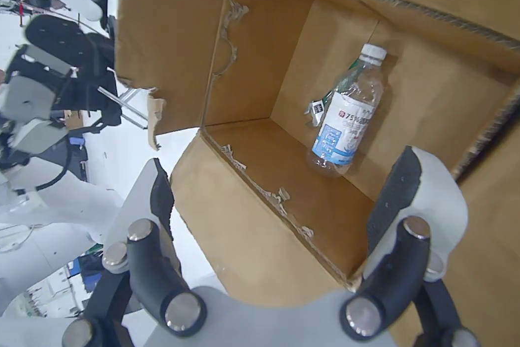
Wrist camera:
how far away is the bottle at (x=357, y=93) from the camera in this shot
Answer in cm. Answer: 28.8cm.
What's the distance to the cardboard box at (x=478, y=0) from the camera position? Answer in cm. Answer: 10.2cm.
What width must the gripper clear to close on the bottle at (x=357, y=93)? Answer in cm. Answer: 6.0cm.
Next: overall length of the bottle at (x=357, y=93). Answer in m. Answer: 0.177m.
